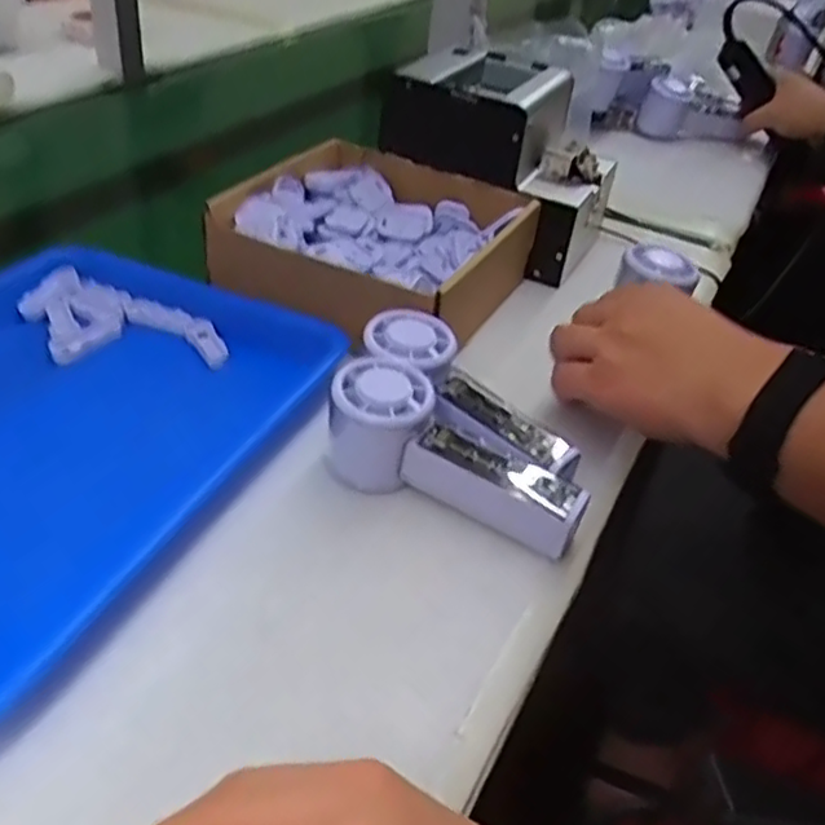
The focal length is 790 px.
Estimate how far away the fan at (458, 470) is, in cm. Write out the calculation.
Opposite edges: (328, 408), (589, 501)
Real size ~ 15.5 cm
Size in pixels = sqrt((589 - 328)**2 + (501 - 408)**2) = 277 px
Distance from the camera = focal length * real size / size in pixels = 790 * 15.5 / 277 = 44.2 cm
